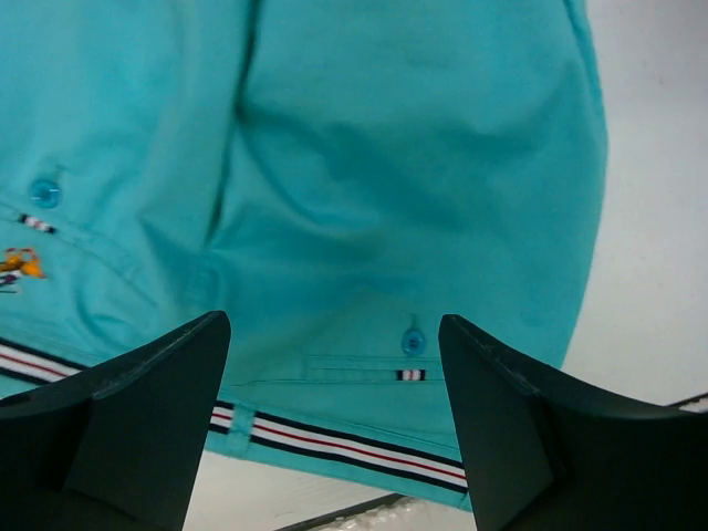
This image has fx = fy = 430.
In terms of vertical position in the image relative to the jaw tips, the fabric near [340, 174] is further up.
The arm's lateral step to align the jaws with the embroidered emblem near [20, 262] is 7.3 in to the left.
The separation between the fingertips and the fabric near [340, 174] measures 4.1 in.
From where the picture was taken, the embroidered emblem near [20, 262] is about 9.8 in away.
